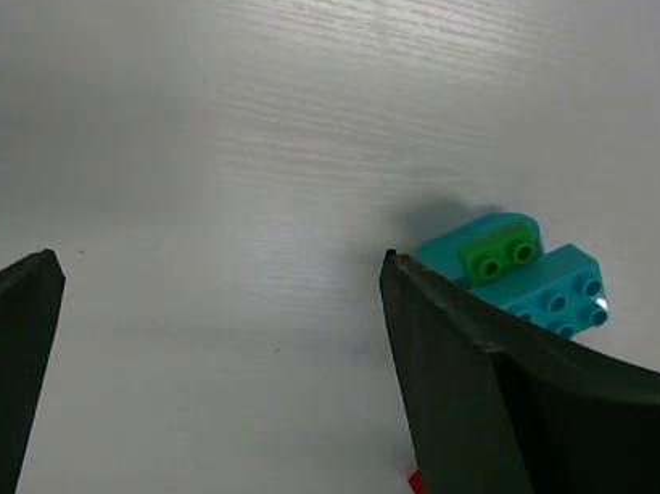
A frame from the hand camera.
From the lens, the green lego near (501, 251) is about 27.3 centimetres away.
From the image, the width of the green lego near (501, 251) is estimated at 1.8 centimetres.
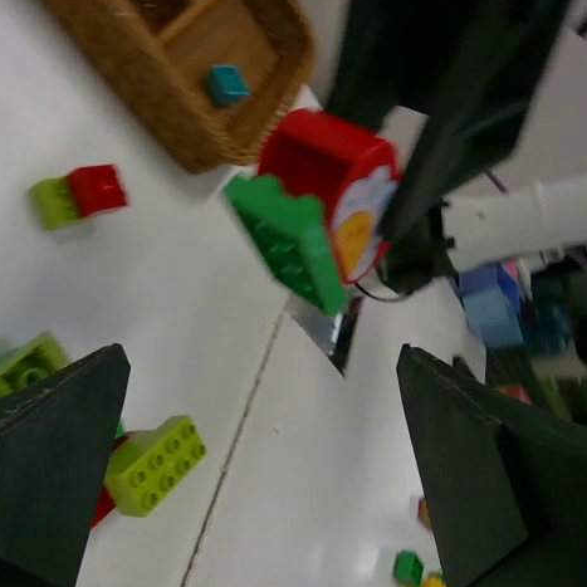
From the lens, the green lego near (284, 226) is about 13.7 centimetres away.
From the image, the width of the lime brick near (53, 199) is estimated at 2.5 centimetres.
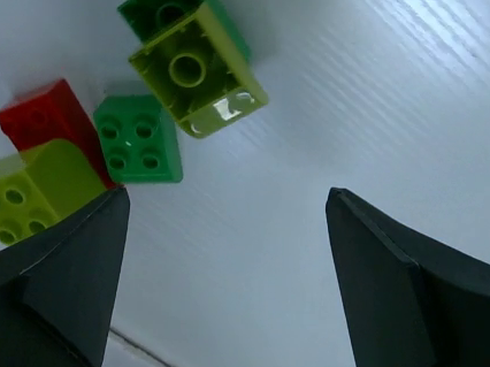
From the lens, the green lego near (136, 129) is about 20.2 centimetres away.
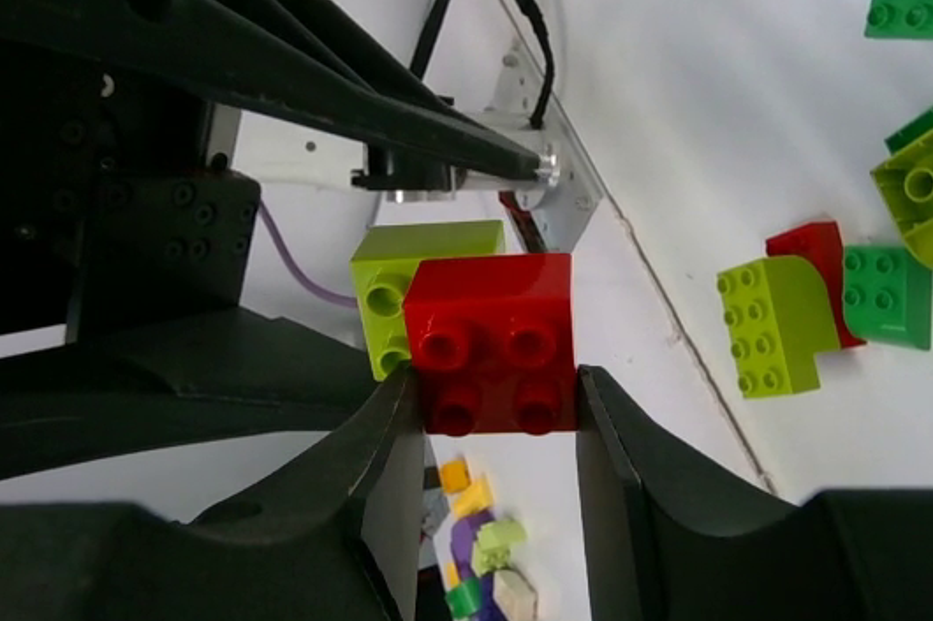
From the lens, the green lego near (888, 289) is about 30.2 centimetres away.
